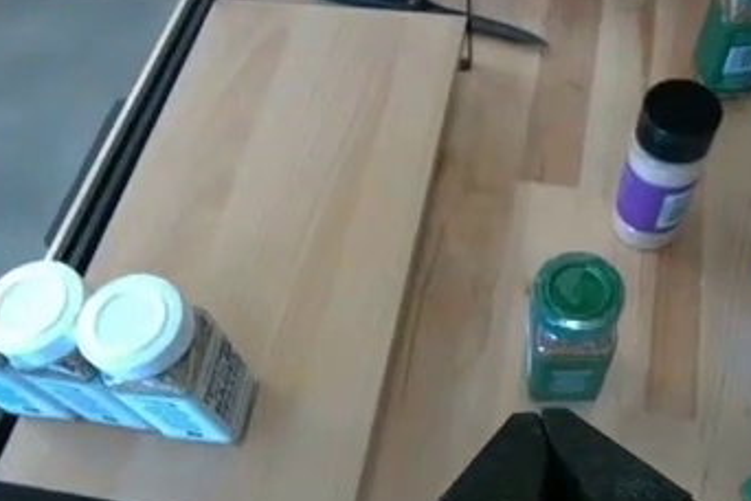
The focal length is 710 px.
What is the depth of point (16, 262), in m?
1.465
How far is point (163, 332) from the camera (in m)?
0.290
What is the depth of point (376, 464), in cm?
41.8
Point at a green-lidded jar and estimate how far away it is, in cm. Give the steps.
Location: (576, 328)
Opposite edges: (530, 325), (615, 331)
Apparent size = sqrt((615 - 530)**2 + (331 - 325)**2) = 85 px
Real size ~ 4.2 cm
Distance from the camera = focal length * real size / apparent size = 710 * 4.2 / 85 = 35.1 cm
